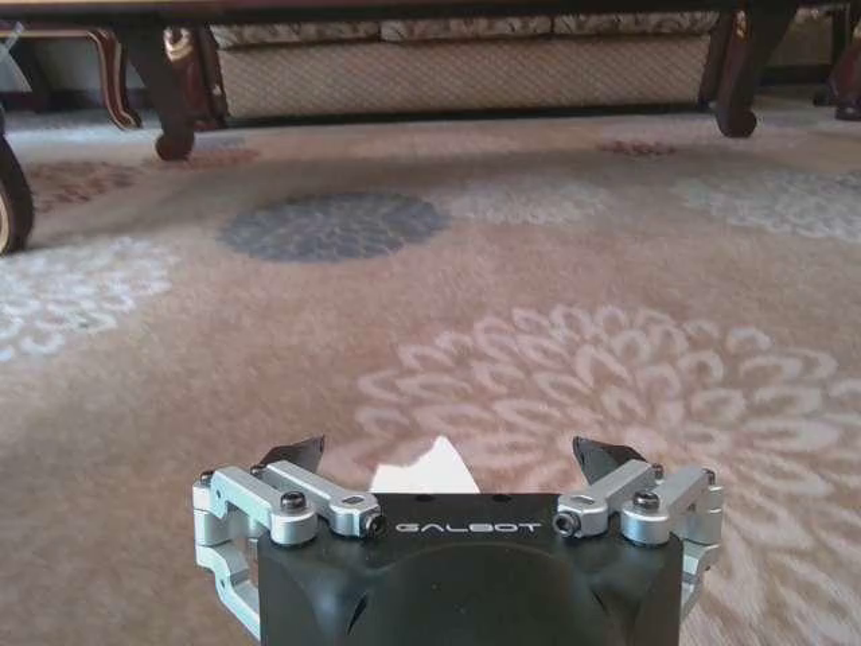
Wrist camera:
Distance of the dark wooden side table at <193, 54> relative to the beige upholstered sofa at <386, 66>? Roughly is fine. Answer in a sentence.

distance from the beige upholstered sofa at <386, 66> to the dark wooden side table at <193, 54> is roughly 24in

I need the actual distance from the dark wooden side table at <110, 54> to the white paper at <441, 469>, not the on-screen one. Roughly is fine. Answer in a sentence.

The dark wooden side table at <110, 54> and the white paper at <441, 469> are 81in apart.

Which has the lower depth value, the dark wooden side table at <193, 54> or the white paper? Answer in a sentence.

Between the white paper and the dark wooden side table at <193, 54>, the nearer to the camera turns out to be the white paper.

